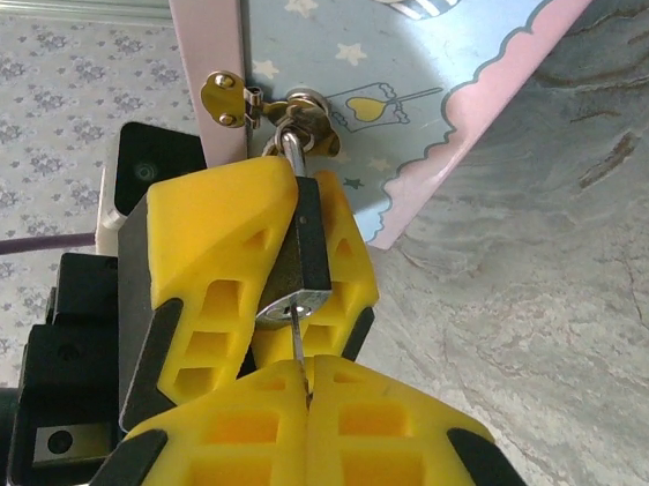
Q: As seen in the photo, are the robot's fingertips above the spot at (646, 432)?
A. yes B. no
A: A.
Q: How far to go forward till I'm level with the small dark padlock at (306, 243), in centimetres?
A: 1.4 centimetres
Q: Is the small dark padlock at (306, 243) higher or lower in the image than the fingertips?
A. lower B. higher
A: B.
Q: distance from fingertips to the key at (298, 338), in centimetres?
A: 1.0 centimetres
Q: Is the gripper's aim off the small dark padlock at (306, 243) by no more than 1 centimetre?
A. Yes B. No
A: B.
